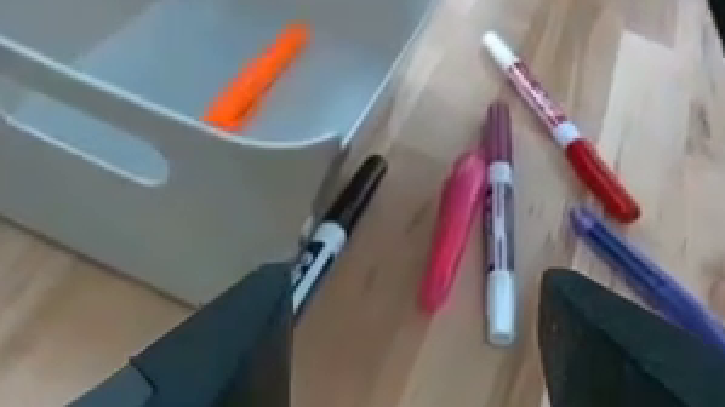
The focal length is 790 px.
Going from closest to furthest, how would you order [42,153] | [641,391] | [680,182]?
[641,391] → [42,153] → [680,182]

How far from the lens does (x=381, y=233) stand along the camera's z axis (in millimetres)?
337

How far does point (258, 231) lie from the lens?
0.242 meters

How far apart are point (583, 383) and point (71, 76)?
16.2 centimetres

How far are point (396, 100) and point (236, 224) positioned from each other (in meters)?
0.197

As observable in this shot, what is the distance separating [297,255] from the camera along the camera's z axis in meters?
0.280

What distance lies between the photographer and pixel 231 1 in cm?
40.6

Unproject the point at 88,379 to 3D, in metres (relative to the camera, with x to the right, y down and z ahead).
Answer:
(-0.087, 0.055, 0.250)

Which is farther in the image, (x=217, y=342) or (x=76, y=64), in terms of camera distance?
(x=76, y=64)

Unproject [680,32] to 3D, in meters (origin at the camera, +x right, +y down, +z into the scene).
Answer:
(0.236, -0.128, 0.578)

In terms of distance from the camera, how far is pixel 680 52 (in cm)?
55.2

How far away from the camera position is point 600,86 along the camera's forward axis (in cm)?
48.5

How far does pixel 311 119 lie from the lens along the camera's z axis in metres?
0.371

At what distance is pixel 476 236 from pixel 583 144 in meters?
0.089

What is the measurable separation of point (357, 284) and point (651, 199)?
18.2 centimetres

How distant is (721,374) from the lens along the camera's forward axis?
7.5 centimetres

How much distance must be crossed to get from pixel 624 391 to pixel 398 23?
1.040ft

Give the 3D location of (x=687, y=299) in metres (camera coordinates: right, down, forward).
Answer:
(0.135, 0.040, 0.328)

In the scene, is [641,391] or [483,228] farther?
[483,228]

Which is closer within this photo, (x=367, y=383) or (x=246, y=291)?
(x=246, y=291)

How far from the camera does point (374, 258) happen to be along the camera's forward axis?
0.325 m

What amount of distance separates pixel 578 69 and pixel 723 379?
44.5 centimetres

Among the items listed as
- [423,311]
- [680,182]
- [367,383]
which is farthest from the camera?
[680,182]
